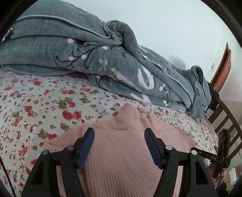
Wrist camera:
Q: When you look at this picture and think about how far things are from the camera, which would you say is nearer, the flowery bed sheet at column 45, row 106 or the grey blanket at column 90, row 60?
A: The flowery bed sheet.
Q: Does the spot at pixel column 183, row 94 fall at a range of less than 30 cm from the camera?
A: No.
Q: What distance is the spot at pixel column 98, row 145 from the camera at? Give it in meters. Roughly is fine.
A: About 0.13 m.
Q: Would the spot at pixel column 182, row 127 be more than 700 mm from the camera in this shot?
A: No.
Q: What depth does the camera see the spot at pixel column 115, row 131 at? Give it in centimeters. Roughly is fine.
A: About 16 cm.
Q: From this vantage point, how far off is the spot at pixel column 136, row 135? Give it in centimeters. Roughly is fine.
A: About 17 cm.
